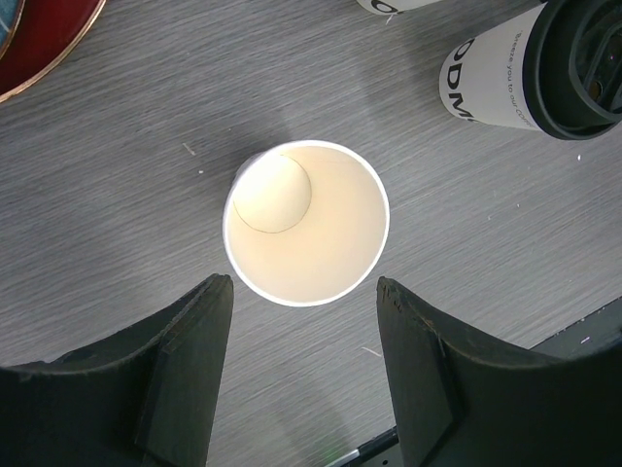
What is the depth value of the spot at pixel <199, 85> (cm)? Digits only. 26.3
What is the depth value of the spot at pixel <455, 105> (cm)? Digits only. 30.0
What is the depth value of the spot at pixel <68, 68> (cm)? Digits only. 24.0
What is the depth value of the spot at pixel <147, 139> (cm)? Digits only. 26.3
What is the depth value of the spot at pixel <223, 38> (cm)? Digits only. 26.0
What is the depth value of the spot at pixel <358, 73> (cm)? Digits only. 29.2
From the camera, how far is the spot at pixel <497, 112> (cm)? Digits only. 26.0
